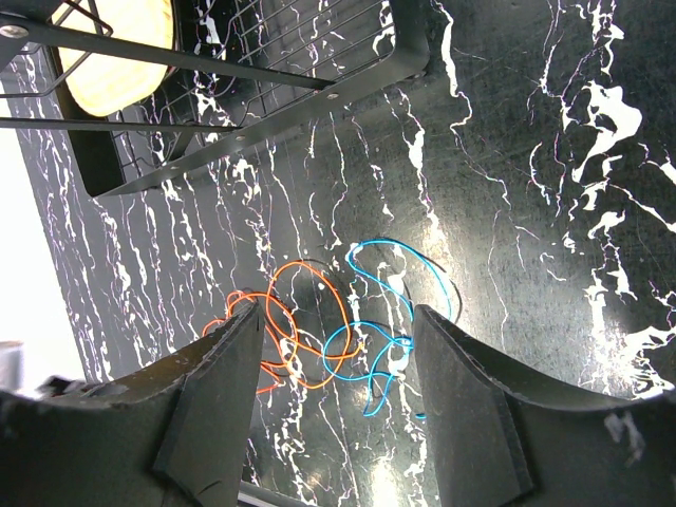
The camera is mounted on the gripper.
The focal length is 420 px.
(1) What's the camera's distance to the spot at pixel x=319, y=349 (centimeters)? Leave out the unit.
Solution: 41.2
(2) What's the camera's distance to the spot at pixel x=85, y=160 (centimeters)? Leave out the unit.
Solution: 46.9
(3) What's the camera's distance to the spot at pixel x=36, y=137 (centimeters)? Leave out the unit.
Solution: 66.4
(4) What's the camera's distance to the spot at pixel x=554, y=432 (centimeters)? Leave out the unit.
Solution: 5.1
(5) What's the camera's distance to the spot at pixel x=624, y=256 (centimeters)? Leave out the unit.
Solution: 25.3
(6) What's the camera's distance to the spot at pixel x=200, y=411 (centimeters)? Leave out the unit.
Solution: 8.2
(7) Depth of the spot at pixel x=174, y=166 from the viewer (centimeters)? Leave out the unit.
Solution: 39.1
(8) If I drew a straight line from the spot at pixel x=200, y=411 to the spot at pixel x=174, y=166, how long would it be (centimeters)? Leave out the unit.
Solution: 35.6
